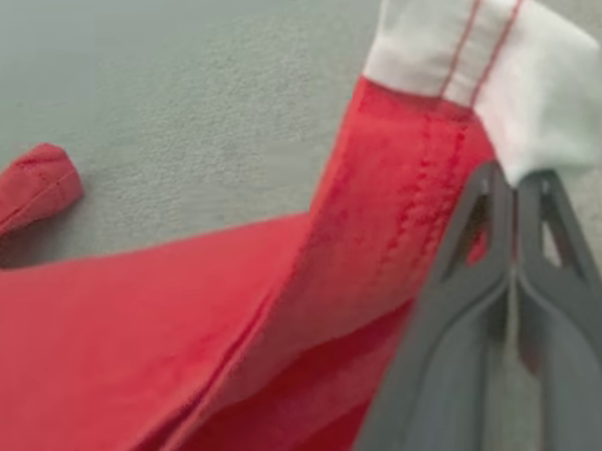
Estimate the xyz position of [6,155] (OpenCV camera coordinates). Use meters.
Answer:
(-0.133, -0.035, 0.361)

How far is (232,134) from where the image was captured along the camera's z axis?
283mm

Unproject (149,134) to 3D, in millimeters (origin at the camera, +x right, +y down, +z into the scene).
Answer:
(-62, -40, 314)

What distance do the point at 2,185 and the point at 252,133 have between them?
95 mm

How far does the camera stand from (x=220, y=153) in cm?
27.8

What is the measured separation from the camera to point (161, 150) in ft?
0.986

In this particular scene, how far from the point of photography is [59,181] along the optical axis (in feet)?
0.967

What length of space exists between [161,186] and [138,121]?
6.1 centimetres

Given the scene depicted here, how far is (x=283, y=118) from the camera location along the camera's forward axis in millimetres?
275

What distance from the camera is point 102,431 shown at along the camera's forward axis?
6.33 inches

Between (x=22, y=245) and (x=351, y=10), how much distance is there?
0.173 metres

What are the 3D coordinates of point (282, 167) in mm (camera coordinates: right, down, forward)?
(-6, -21, 252)

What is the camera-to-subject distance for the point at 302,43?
1.057 feet

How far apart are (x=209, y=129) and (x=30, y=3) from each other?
0.577 metres

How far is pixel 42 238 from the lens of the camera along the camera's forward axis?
0.966 ft

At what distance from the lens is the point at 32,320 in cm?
18.9
